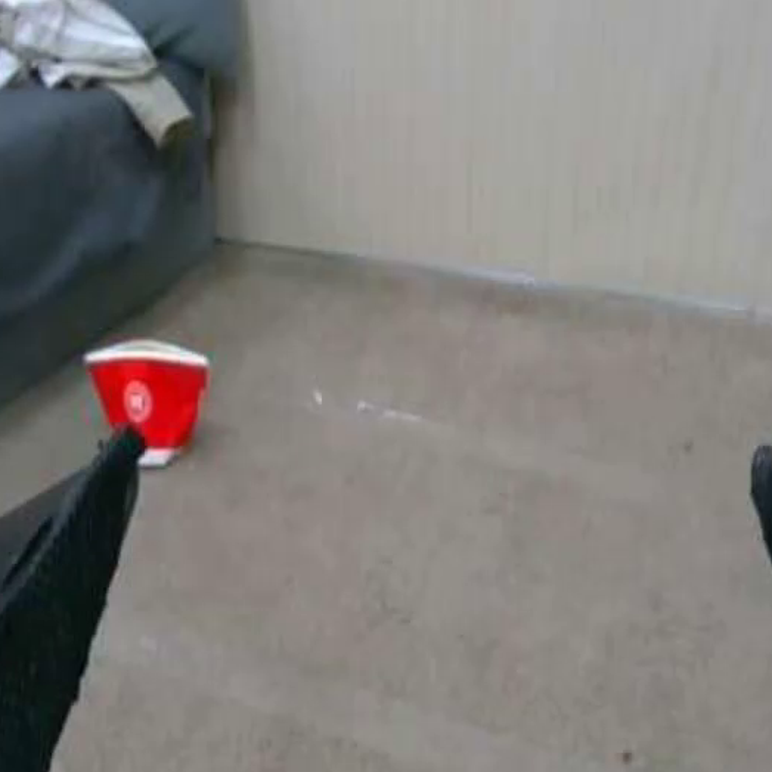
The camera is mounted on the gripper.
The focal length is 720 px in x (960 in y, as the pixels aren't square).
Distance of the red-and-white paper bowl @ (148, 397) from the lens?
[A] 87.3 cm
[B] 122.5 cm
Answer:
A
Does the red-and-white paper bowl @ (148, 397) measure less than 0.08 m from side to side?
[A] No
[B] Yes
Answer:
A
